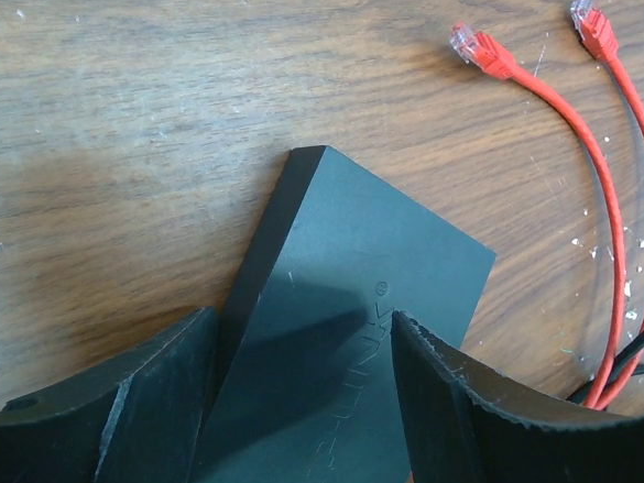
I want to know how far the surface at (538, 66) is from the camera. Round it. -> 22 cm or so.
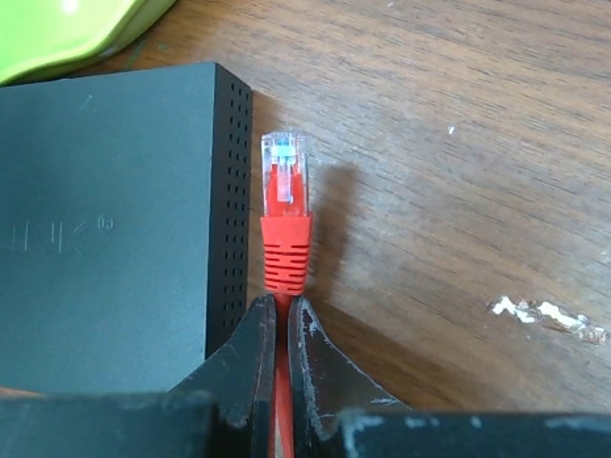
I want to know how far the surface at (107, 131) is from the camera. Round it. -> 15 cm or so.
